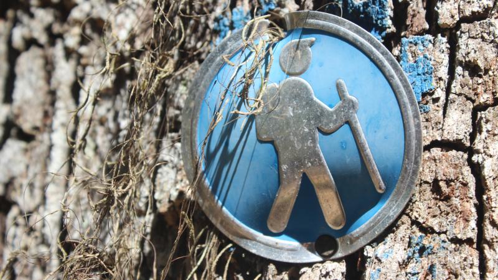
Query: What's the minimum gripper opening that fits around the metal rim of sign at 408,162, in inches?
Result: 2.8 in
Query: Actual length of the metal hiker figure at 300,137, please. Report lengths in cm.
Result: 5.5 cm
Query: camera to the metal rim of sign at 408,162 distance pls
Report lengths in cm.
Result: 19.3 cm
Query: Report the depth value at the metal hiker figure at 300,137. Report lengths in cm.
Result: 19.8 cm
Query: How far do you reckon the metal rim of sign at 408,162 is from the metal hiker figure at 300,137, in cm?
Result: 3.1 cm
